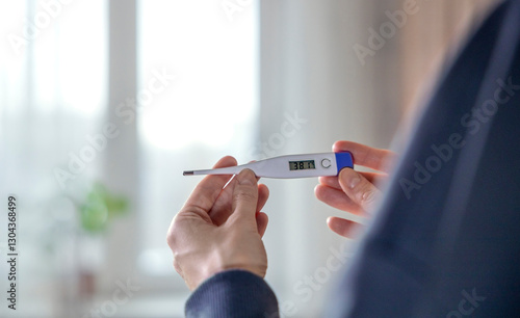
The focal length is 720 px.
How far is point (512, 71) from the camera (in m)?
0.275
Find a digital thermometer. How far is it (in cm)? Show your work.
Location: (289, 166)
Edges: (183, 173), (352, 162)
Span in pixels = sqrt((352 - 183)**2 + (173 - 162)**2) = 169 px
Actual span ~ 12.3 cm
Distance from the camera = focal length * actual span / span in pixels = 720 * 12.3 / 169 = 52.4 cm
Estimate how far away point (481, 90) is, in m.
0.276
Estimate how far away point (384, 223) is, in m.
0.276
